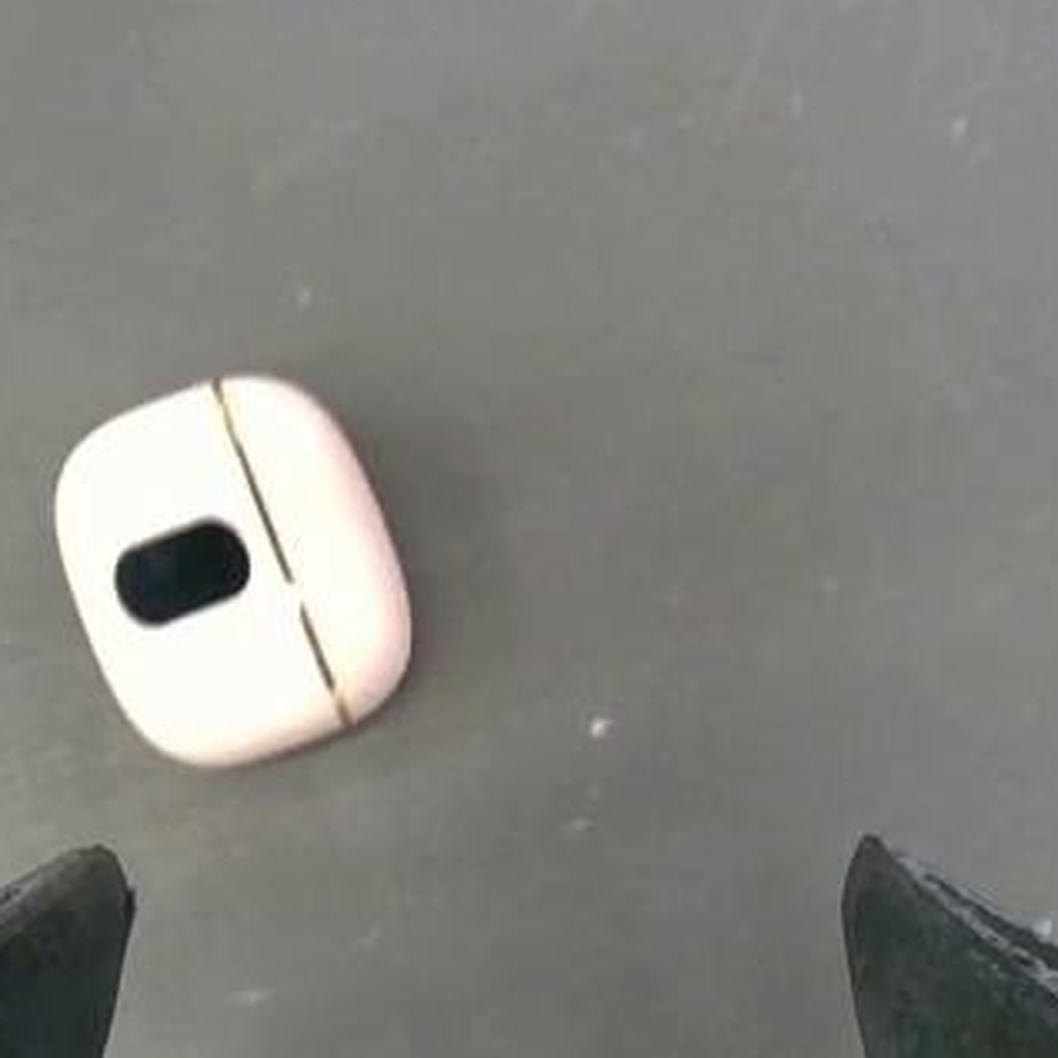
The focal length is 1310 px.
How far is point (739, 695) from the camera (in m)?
0.208
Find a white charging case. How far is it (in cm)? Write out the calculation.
Location: (231, 565)
Edge pixels: (170, 399), (296, 744)
Size in pixels = √((296 − 170)² + (744 − 399)²) = 367 px
Physical size ≈ 5.1 cm
Distance = focal length × physical size ÷ size in pixels = 1310 × 5.1 ÷ 367 = 18.2 cm
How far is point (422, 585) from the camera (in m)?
0.206
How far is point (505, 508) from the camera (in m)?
0.208
